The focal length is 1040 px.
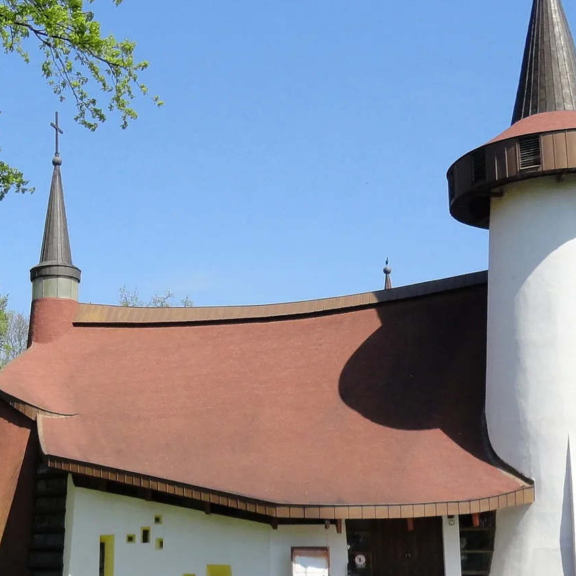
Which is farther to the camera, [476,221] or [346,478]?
[476,221]

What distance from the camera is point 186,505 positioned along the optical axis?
870 inches

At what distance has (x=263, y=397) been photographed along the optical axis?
25026 mm

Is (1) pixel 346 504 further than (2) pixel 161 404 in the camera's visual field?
No

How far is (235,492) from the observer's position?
68.5ft

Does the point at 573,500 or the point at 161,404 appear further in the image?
the point at 161,404

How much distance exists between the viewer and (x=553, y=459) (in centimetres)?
2109

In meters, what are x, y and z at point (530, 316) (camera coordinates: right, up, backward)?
(5.13, -0.61, -21.95)

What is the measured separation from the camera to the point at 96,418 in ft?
80.4

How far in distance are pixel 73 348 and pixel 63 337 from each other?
30.3 inches

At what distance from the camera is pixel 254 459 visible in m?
22.7

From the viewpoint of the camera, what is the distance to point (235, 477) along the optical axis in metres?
21.9

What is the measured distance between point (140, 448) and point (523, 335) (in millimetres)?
8671

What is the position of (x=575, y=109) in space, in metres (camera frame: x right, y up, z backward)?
(6.61, 4.09, -23.44)

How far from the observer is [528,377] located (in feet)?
71.1

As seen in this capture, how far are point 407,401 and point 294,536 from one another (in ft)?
13.7

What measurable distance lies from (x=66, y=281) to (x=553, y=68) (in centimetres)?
1467

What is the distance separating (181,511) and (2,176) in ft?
33.8

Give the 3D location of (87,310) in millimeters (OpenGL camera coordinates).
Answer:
(-5673, -630, -29778)

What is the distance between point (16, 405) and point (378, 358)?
8.53m

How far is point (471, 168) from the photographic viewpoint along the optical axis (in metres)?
22.9
